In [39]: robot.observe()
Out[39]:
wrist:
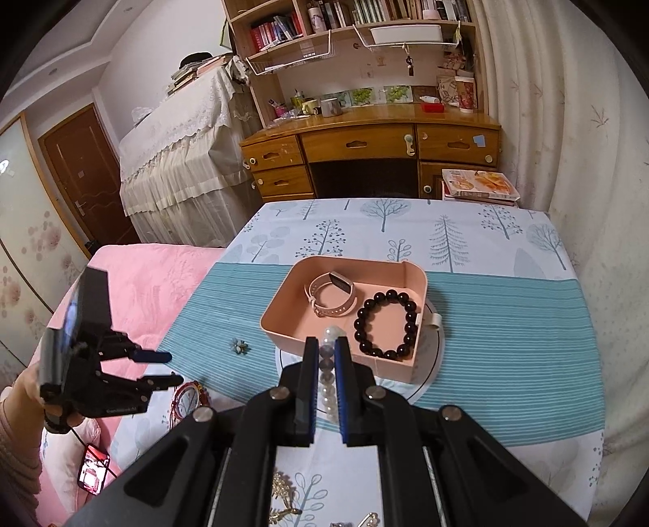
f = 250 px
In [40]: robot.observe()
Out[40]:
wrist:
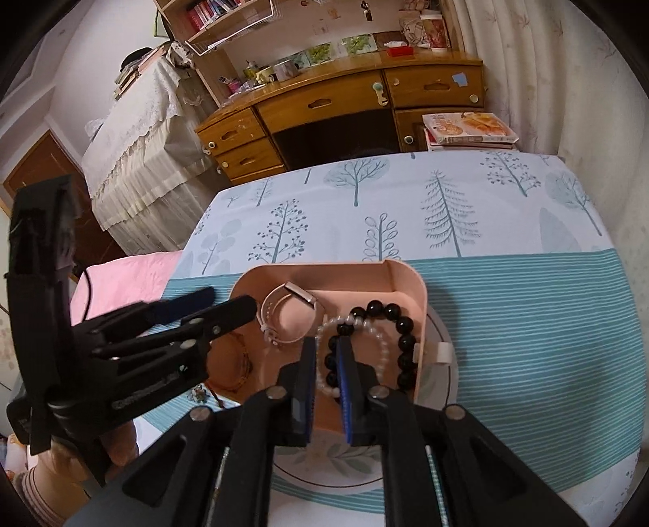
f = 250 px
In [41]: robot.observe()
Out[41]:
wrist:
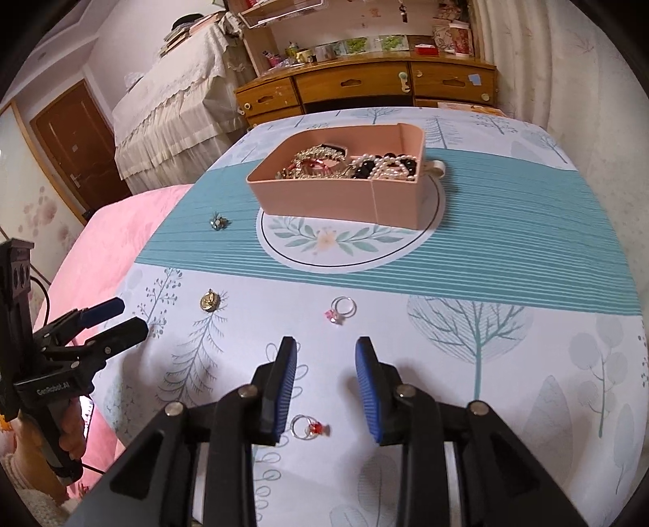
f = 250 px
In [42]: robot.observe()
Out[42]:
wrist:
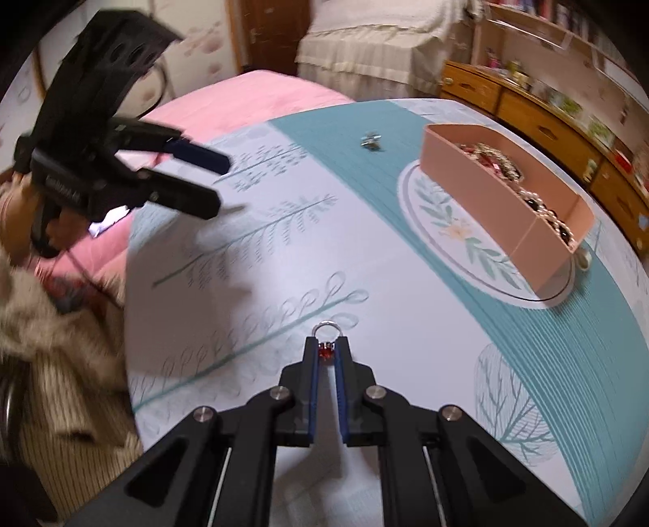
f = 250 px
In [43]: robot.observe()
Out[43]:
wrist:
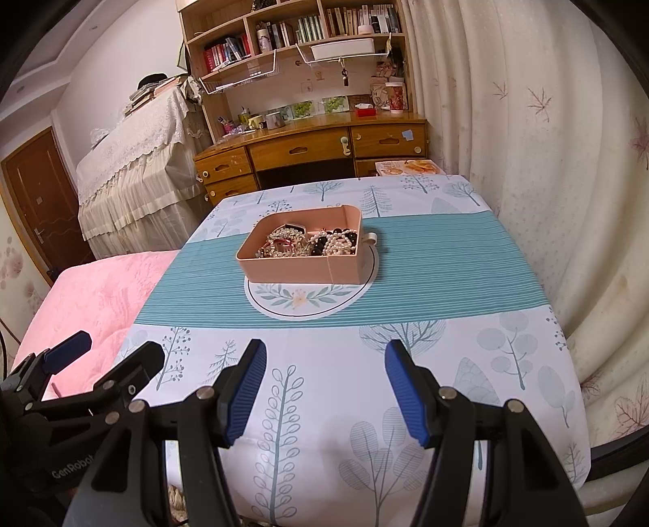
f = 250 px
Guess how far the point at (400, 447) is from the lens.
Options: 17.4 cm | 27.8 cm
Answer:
17.4 cm
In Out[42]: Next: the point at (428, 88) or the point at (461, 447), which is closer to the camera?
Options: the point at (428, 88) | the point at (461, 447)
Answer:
the point at (461, 447)
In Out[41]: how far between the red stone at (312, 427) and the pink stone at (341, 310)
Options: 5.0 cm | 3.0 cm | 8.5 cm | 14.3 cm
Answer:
8.5 cm
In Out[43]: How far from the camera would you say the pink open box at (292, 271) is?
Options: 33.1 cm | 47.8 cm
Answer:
33.1 cm
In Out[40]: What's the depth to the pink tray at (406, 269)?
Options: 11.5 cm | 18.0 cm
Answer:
18.0 cm
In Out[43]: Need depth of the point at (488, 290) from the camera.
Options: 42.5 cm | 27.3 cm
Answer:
27.3 cm
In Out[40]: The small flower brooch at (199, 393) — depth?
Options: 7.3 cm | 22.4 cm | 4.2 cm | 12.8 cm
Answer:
22.4 cm
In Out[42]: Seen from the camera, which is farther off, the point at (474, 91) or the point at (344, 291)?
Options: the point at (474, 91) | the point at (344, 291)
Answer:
the point at (474, 91)
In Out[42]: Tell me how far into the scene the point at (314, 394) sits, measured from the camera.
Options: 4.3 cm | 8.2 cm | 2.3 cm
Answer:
8.2 cm
